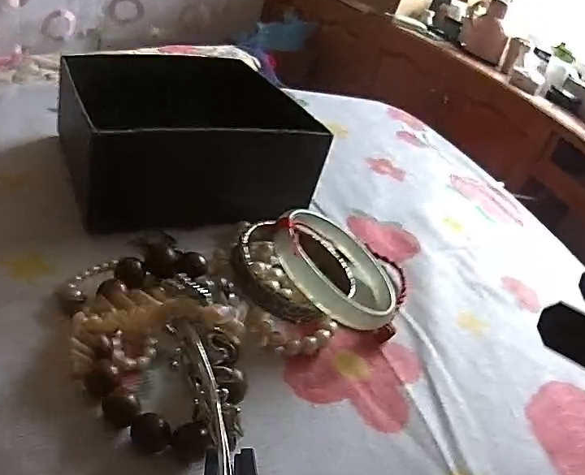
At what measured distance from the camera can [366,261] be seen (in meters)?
0.265

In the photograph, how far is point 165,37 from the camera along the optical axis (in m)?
2.055

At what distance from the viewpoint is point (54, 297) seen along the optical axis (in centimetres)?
19.2

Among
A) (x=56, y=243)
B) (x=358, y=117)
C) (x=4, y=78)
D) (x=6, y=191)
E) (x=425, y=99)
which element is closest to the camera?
(x=56, y=243)

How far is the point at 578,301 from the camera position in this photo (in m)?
0.336

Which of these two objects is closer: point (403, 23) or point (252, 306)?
point (252, 306)

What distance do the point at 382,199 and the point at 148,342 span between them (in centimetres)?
22.3

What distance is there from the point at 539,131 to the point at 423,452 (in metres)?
1.331

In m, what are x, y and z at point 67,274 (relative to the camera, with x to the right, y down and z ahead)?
(-0.099, 0.014, 0.205)

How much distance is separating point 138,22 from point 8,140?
76.25 inches

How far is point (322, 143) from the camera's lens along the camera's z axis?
0.263 metres

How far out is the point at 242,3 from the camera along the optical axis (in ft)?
7.033

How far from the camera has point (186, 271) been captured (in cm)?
20.3

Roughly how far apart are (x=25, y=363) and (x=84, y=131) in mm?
107

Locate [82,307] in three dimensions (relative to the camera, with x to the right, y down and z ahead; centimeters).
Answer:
(-8.6, 2.7, 19.1)

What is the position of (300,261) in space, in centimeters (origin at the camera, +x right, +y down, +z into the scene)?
(0.3, 1.0, 21.4)

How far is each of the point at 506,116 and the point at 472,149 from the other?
162mm

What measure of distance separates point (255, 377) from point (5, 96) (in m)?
0.316

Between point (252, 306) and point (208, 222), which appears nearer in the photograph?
point (252, 306)

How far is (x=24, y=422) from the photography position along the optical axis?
14.3 cm

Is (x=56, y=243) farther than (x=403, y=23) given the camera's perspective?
No

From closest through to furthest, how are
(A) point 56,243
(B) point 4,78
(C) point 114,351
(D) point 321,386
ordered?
(C) point 114,351 → (D) point 321,386 → (A) point 56,243 → (B) point 4,78

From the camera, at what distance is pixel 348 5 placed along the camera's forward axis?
5.887 feet
